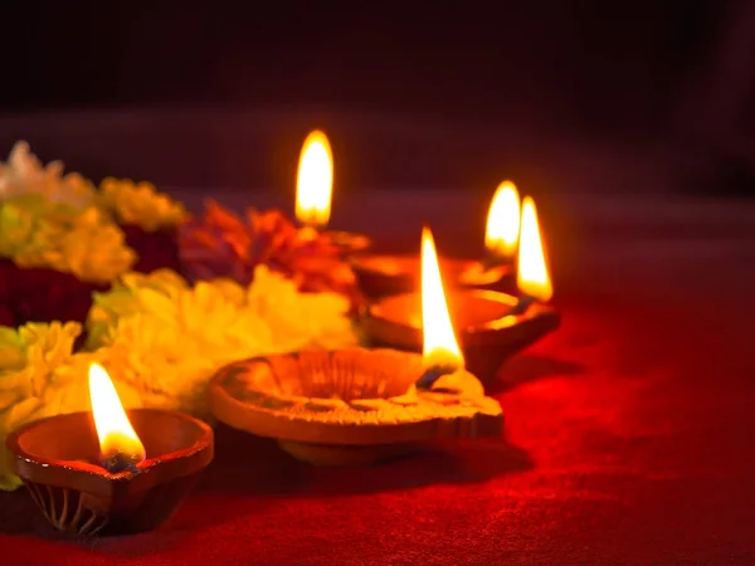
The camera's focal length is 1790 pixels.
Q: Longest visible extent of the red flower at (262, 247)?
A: 67 mm
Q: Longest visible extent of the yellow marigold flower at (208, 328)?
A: 80 mm
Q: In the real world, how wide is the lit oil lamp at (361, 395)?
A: 74 mm
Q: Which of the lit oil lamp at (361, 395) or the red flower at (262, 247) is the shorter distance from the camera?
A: The lit oil lamp
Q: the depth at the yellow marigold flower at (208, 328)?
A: 550 mm
